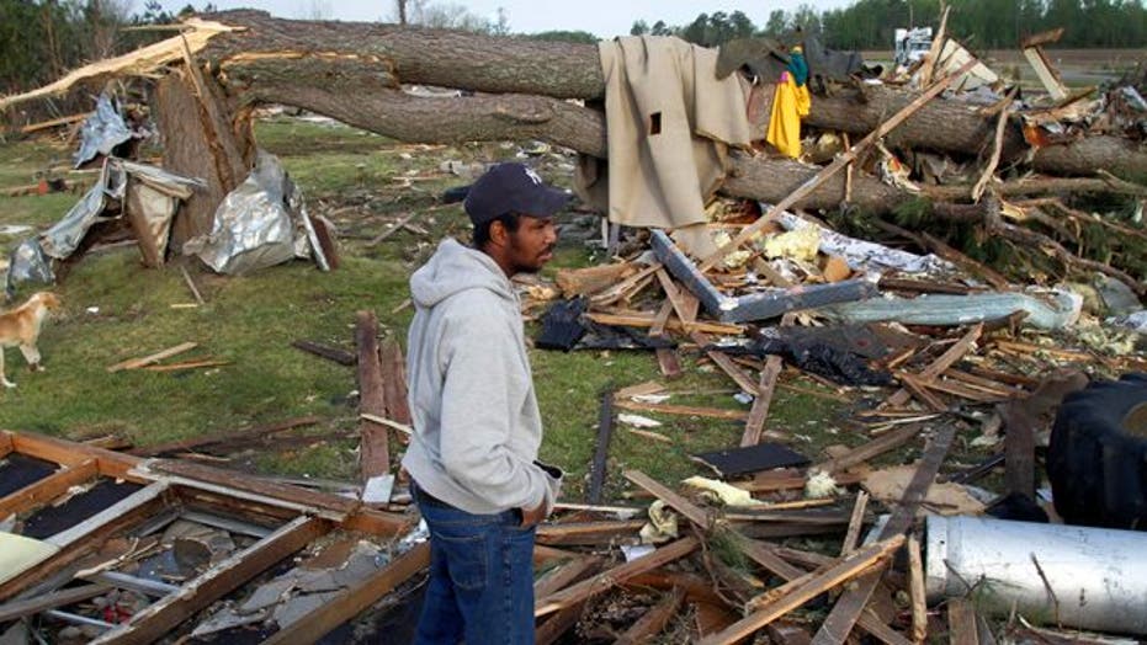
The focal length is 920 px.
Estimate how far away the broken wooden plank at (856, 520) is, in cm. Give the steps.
Endpoints: (864, 491), (845, 557)
True size ≈ 34.8 cm
Apparent size = √((864 - 845)² + (557 - 491)²) = 69 px
Depth = focal length × true size / apparent size = 920 × 34.8 / 69 = 464.0 cm
